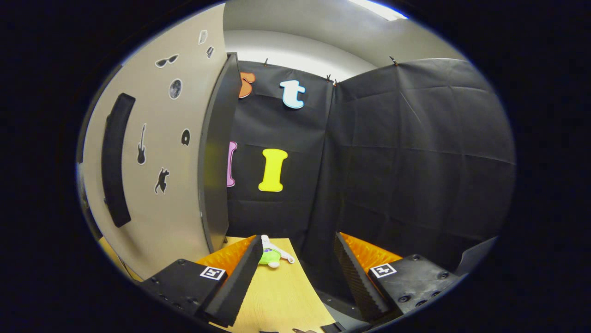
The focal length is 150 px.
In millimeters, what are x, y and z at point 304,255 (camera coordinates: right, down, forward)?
(74, 831, 1085)

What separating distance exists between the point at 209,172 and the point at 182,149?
0.17 metres

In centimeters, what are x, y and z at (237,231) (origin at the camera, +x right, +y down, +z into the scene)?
(-39.8, 46.7, 86.6)

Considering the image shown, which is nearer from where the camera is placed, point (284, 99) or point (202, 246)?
point (202, 246)

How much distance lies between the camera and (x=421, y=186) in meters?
0.47

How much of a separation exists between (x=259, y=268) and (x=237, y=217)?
1.469 ft

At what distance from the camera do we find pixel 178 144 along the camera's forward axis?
0.22 meters

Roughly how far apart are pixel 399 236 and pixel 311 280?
3.095 feet

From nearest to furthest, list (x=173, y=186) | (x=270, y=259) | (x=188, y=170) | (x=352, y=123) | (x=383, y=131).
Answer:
1. (x=173, y=186)
2. (x=188, y=170)
3. (x=270, y=259)
4. (x=383, y=131)
5. (x=352, y=123)

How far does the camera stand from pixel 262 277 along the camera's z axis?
1.425ft

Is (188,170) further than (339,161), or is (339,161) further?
(339,161)

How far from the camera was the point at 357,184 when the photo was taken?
765 mm

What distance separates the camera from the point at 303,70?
91.0 centimetres

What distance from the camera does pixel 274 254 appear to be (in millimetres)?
520

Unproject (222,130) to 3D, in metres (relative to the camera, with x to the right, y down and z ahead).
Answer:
(-0.267, -0.161, 0.471)

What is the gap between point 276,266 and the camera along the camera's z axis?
1.581 ft

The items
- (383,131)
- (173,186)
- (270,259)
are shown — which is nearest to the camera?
(173,186)

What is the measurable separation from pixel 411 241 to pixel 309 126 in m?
0.97

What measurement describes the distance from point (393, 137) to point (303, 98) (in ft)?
2.13

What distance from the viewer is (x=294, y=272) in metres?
0.50

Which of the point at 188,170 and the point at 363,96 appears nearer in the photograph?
the point at 188,170

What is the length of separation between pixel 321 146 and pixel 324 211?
507 mm

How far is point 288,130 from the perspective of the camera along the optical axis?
91.3 centimetres
